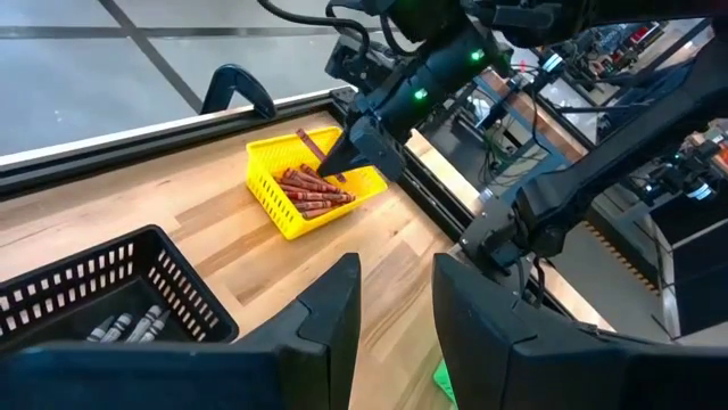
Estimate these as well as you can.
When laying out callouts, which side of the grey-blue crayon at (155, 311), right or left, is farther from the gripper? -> left
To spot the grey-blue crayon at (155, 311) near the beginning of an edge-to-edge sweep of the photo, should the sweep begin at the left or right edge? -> left
